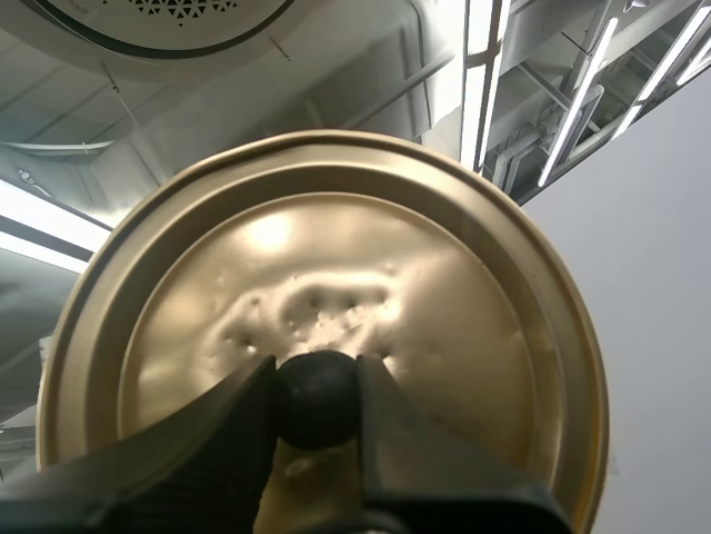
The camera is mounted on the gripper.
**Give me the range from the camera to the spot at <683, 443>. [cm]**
53.1 cm.

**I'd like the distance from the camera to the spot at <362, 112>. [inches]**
67.0 in.

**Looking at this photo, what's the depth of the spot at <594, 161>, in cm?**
77.0 cm.

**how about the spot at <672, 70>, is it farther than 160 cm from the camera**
Yes.

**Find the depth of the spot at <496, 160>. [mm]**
3232 mm.

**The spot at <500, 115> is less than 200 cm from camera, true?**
No.

